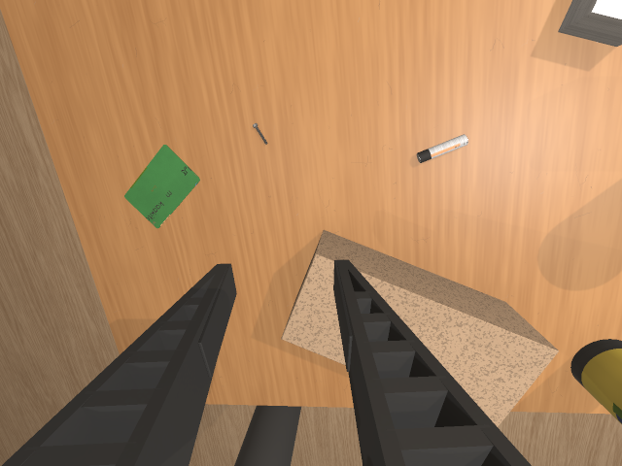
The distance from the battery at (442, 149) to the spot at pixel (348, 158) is 88 mm.
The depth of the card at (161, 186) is 313 mm.
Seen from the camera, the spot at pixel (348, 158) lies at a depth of 278 mm.
